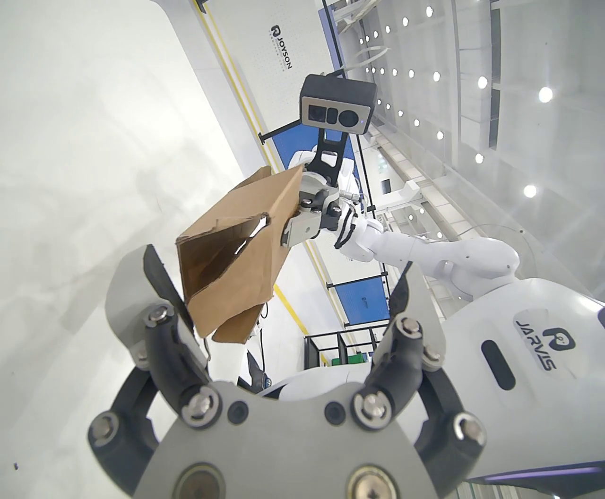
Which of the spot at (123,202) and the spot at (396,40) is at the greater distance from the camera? The farther one is the spot at (396,40).
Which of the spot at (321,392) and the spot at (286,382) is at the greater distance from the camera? The farther one is the spot at (286,382).
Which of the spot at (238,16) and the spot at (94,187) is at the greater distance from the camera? The farther one is the spot at (238,16).
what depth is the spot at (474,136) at Around 388.5cm.
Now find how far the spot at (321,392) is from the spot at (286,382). Around 14.1cm, point to point.
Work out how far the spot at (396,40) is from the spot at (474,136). They're about 269.9cm apart.
